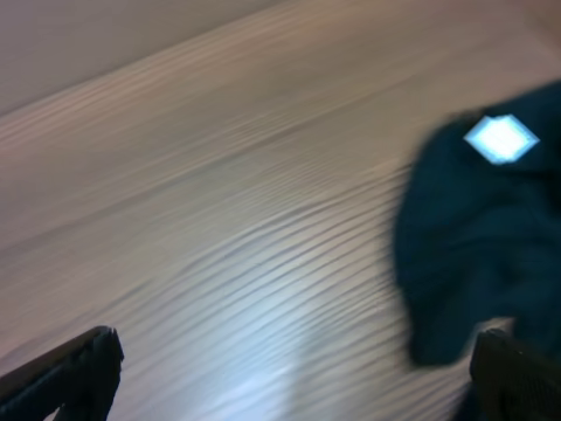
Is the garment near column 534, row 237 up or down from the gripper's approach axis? down
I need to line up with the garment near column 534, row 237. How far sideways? 217 millimetres right
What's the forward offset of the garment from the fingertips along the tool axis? 232 millimetres
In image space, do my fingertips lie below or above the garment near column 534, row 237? below
